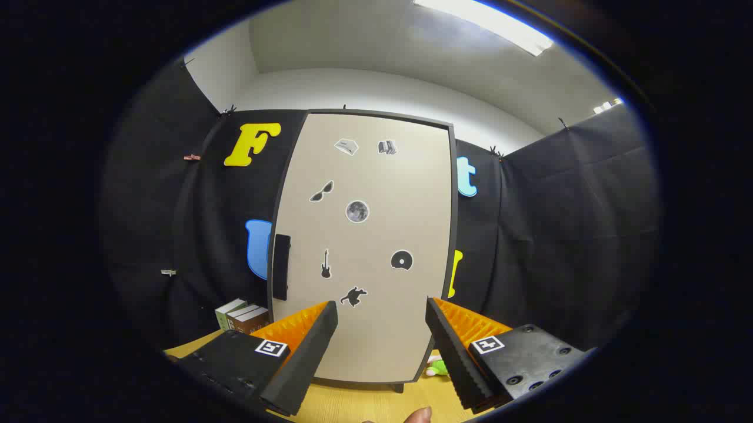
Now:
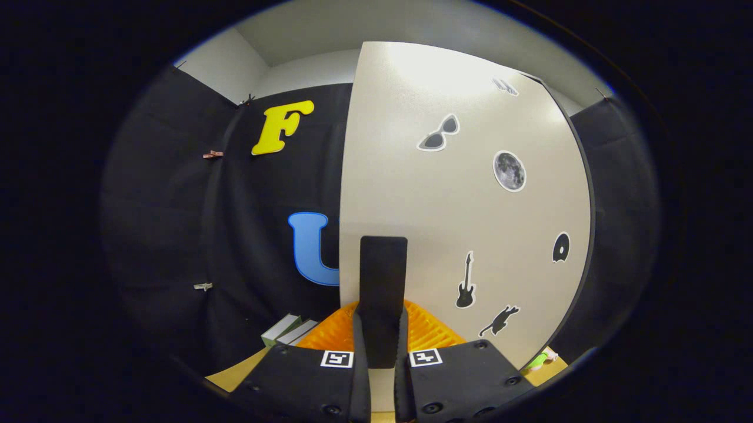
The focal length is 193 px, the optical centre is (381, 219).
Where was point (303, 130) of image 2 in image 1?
[268, 151]
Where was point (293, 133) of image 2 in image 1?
[259, 151]
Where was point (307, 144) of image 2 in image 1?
[268, 163]
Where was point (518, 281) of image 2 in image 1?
[362, 271]
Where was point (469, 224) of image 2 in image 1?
[325, 233]
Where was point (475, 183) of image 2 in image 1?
[332, 212]
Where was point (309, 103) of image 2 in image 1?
[277, 126]
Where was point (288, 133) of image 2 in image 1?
[256, 151]
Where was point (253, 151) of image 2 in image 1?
[225, 162]
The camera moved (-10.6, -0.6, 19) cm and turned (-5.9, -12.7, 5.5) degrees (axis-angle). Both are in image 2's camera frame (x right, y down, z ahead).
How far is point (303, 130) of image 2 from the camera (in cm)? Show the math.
Match in image 1: (268, 151)
Lens distortion: too large to triangulate
Depth: about 72.1 cm
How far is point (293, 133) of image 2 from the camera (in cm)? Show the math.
Match in image 1: (259, 151)
Lens distortion: too large to triangulate
Depth: about 72.1 cm
